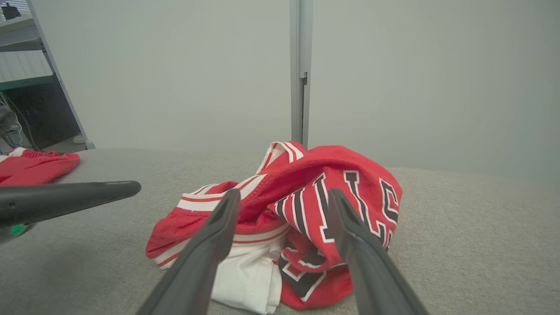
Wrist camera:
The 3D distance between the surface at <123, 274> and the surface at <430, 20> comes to 73.4 centimetres.
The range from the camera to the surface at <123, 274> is 19.4 centimetres.
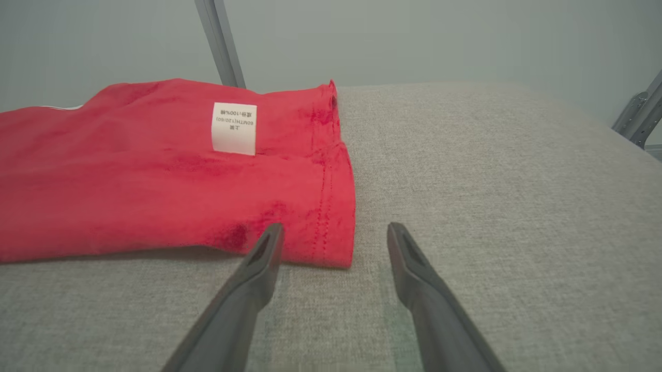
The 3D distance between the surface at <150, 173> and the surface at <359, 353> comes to 14.4 centimetres.
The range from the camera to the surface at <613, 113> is 58.6 centimetres.
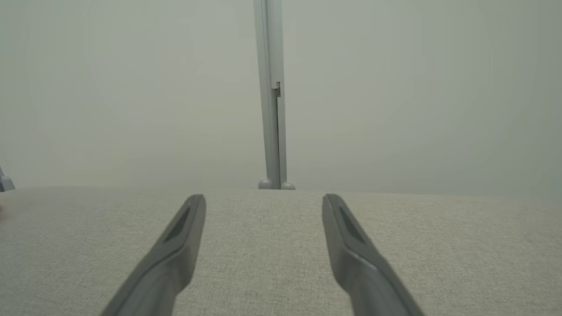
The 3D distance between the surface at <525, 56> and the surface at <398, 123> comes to 25.5 centimetres.
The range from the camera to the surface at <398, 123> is 67.1 centimetres.
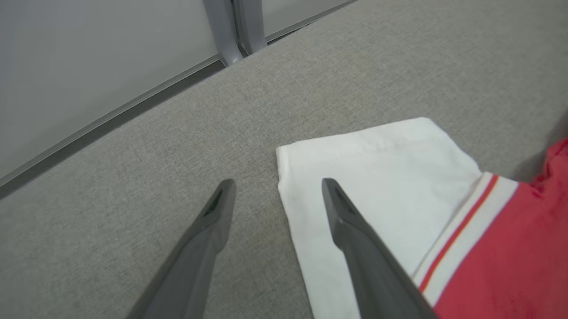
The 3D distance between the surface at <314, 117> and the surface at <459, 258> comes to 12.5 centimetres.
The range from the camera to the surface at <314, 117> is 15.2 centimetres.
